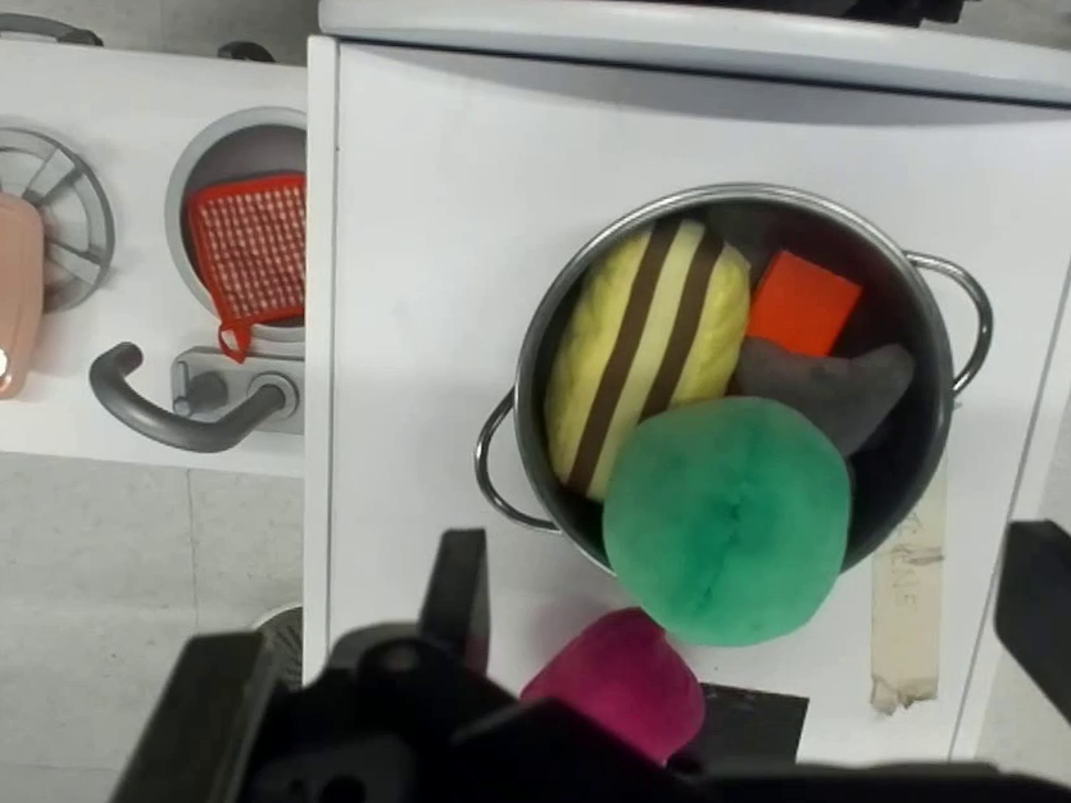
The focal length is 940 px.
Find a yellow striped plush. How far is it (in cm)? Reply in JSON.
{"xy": [644, 346], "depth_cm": 26.7}
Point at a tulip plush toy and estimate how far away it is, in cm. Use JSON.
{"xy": [622, 681], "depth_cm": 30.7}
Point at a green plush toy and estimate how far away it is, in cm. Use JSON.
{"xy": [727, 520], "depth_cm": 22.7}
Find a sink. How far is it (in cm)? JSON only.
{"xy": [182, 212], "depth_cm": 67.5}
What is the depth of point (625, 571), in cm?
25.2
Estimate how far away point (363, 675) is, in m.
0.111
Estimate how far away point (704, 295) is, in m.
0.263
